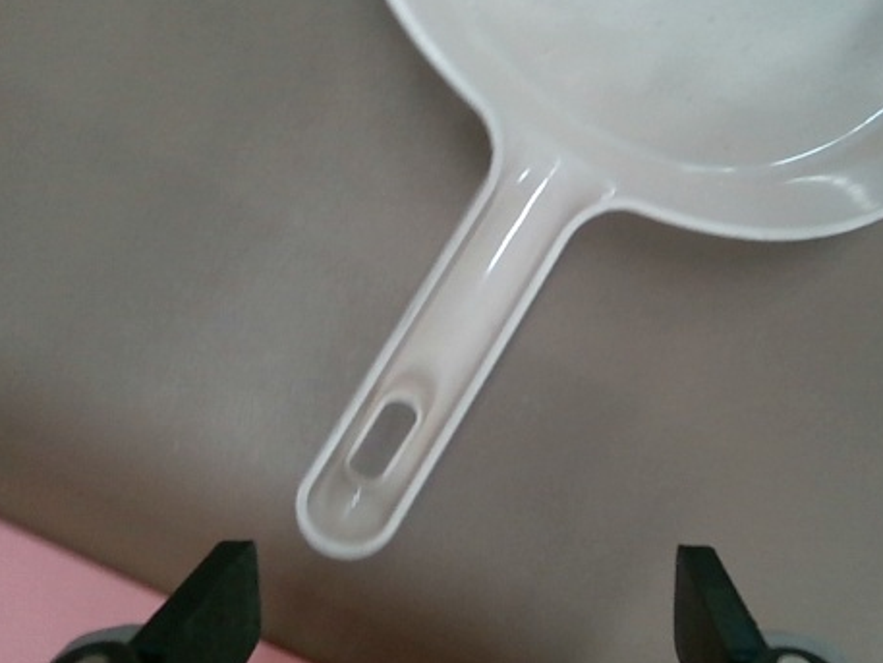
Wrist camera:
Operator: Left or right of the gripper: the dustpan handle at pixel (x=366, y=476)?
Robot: left
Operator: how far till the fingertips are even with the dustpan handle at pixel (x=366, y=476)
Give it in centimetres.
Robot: roughly 6.0cm
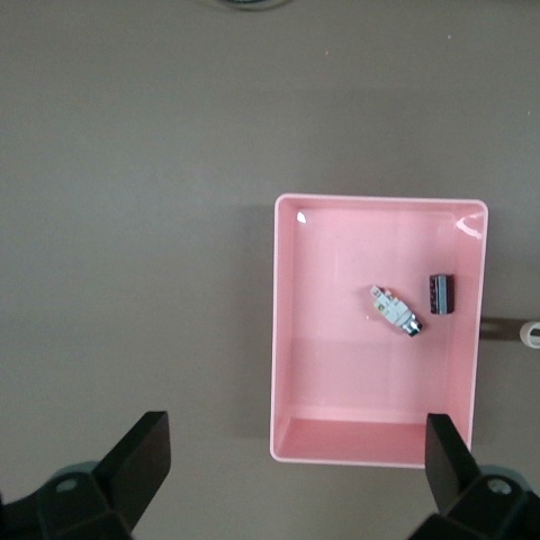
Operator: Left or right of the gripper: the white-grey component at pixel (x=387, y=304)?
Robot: right
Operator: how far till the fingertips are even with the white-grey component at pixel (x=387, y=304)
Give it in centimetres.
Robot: roughly 41.1cm
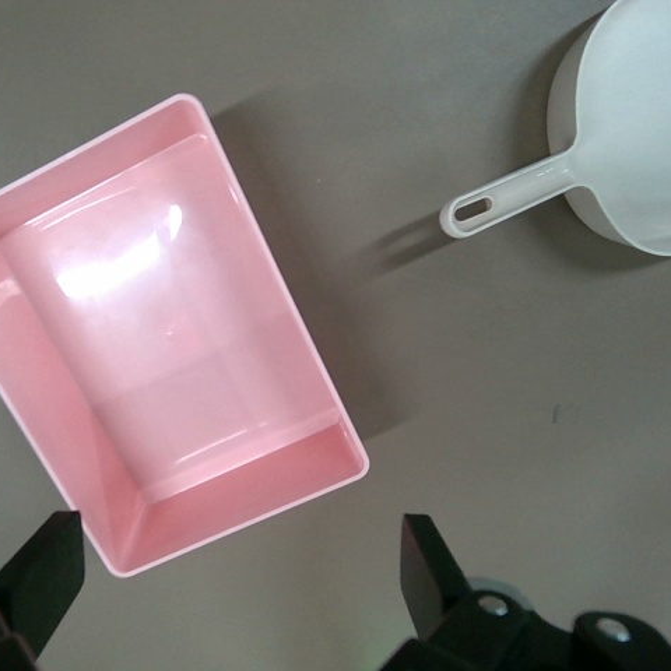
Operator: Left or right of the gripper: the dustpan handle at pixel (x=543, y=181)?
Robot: right
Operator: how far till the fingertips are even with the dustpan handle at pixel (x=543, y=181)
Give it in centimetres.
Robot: roughly 26.8cm
